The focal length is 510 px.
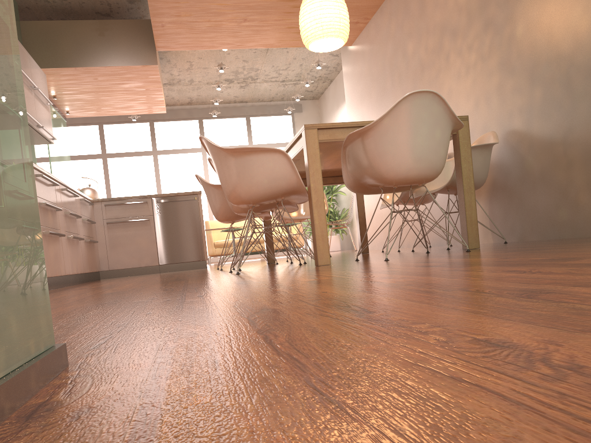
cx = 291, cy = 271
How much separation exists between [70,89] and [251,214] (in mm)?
5280

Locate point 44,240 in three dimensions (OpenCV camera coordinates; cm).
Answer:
(-176, -22, 363)

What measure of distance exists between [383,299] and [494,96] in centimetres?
361

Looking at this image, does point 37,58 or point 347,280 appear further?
point 37,58

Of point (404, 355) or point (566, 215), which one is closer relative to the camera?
point (404, 355)

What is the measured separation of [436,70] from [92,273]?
3.96m

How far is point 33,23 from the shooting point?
6.17m

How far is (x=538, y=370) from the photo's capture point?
0.37m

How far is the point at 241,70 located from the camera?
29.8 feet

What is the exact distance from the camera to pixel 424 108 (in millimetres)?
2671

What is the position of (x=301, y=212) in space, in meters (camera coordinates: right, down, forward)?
(0.11, -0.65, 5.65)

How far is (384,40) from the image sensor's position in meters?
5.86

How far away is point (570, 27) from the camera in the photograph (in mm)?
3134

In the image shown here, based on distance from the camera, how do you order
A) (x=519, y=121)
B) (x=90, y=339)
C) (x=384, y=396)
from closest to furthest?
(x=384, y=396), (x=90, y=339), (x=519, y=121)

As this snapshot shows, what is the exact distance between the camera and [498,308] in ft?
2.23

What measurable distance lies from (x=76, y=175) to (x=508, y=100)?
29.5ft

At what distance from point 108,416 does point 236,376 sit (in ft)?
0.38

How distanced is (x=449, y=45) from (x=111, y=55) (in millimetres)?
4138

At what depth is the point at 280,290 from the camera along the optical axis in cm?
139

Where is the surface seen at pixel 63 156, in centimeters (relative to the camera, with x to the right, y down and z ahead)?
(-349, -175, 779)

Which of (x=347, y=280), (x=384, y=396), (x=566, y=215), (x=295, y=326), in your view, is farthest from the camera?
(x=566, y=215)

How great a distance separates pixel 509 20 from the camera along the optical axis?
3681mm
